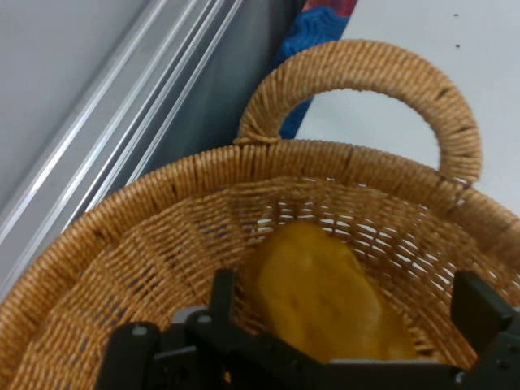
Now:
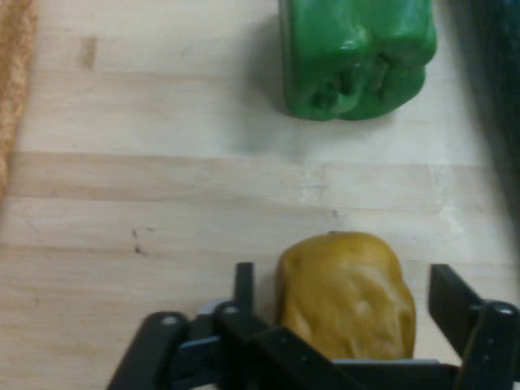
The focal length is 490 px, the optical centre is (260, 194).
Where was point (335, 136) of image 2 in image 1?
out of view
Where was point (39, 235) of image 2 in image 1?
out of view
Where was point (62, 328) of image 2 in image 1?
out of view
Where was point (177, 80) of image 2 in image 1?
out of view
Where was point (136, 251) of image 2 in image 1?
out of view
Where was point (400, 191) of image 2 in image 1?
out of view
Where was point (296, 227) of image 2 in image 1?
out of view
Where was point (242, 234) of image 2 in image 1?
out of view
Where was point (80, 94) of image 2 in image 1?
out of view
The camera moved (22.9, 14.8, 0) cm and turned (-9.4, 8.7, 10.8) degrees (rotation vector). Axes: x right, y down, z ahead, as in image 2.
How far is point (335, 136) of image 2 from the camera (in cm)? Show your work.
Same point in image 1: out of view, so can't triangulate
Depth ≈ 25.3 cm
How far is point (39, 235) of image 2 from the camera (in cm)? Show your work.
Same point in image 1: out of view, so can't triangulate
Depth ≈ 23.8 cm
